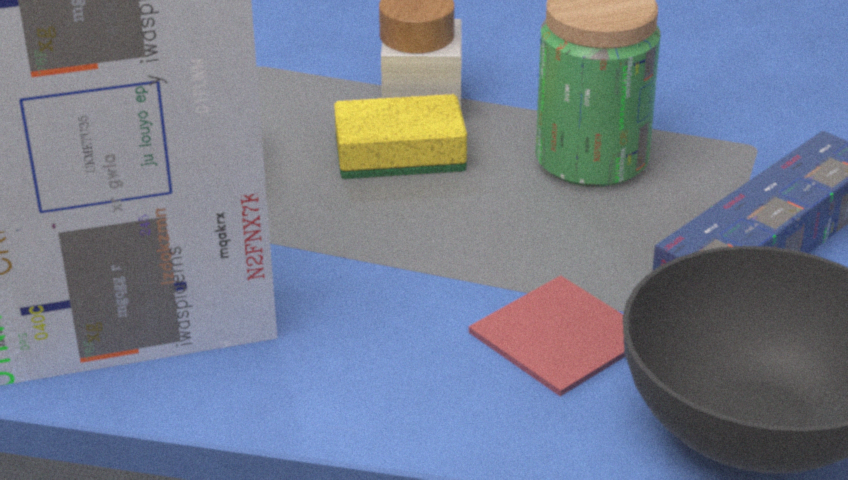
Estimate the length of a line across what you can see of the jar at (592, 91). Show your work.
True size: about 7.6 cm
Edges: (538, 89), (654, 94)
Size in the image = sqrt((654 - 538)^2 + (94 - 89)^2) = 116 px
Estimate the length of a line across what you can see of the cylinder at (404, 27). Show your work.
True size: about 5.1 cm
Edges: (379, 27), (453, 27)
Size in the image = 453 - 379 = 74 px
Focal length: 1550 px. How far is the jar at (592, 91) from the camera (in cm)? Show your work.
Depth = focal length * true size / size in the image = 1550 * 7.6 / 116 = 101.6 cm
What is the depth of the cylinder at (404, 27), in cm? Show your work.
Depth = focal length * true size / size in the image = 1550 * 5.1 / 74 = 106.8 cm
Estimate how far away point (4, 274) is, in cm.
83.6
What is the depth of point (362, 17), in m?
1.246
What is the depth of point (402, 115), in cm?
105.9
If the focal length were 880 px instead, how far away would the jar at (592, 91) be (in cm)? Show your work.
Depth = focal length * true size / size in the image = 880 * 7.6 / 116 = 57.7 cm
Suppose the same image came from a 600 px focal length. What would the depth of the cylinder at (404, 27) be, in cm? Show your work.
Depth = focal length * true size / size in the image = 600 * 5.1 / 74 = 41.4 cm
